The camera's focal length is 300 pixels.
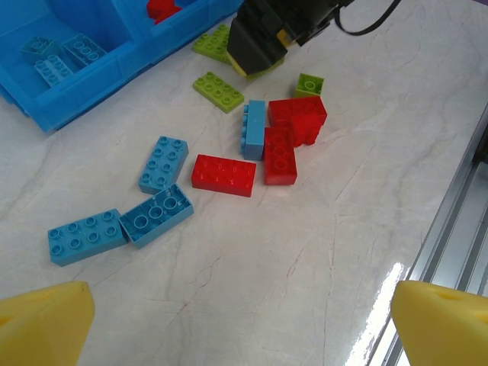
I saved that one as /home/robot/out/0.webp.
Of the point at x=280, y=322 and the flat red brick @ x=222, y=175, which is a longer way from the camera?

It's the flat red brick @ x=222, y=175.

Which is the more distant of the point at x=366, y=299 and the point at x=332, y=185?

the point at x=332, y=185

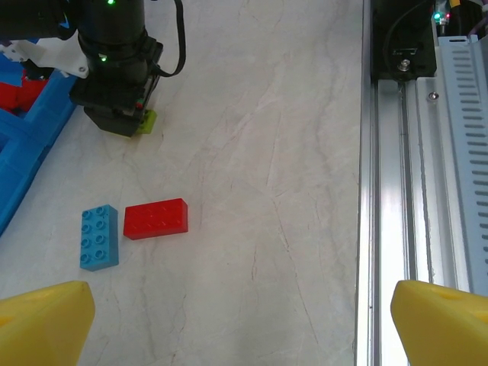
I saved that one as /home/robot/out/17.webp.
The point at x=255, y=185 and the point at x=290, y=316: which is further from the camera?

The point at x=255, y=185 is deeper.

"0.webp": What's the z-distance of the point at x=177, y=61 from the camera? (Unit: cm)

Roughly 41.7 cm.

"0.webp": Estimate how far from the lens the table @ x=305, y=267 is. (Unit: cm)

About 28.4 cm from the camera.

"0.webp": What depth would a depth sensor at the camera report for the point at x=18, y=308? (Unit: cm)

Approximately 7.1 cm.

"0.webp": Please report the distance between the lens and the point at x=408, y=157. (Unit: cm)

Roughly 35.1 cm.

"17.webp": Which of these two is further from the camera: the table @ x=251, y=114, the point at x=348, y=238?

Looks like the table @ x=251, y=114.

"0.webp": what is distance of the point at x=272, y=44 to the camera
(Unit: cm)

About 30.0 cm from the camera.

